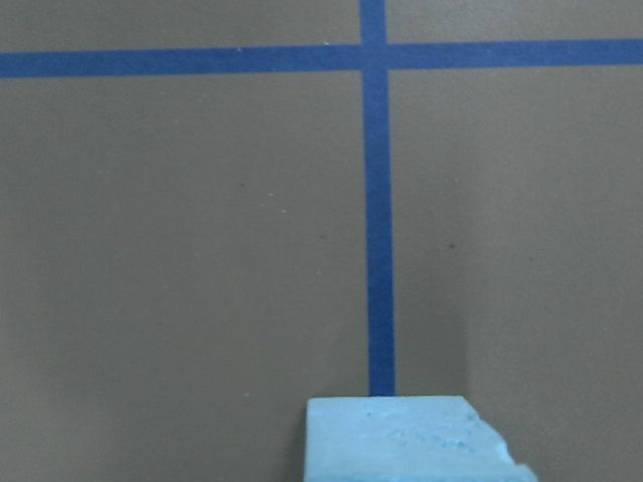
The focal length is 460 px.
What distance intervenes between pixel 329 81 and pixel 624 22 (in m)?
0.13

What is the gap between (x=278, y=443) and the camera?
7.95 inches

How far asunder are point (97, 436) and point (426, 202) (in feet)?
0.57

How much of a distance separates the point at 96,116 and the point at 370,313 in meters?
0.14

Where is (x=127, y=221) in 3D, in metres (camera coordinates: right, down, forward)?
(-0.083, -0.008, 0.197)

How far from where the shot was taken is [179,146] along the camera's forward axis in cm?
19.6

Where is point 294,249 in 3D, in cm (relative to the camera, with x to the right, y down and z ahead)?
(-1.1, 0.4, 19.9)

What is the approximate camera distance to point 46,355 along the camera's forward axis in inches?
7.83

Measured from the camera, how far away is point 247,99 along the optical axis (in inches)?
7.73

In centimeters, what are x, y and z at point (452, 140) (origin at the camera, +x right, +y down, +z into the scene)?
(5.7, -4.3, 20.2)

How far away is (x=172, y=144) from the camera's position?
19.6 centimetres

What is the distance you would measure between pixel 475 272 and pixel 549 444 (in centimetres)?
8.0

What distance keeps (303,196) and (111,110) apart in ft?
0.29

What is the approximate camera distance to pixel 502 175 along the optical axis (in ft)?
0.66

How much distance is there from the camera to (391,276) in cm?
20.2

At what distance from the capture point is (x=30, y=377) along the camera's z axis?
0.654ft

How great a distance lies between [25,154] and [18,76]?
0.109ft

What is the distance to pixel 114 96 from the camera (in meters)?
0.20
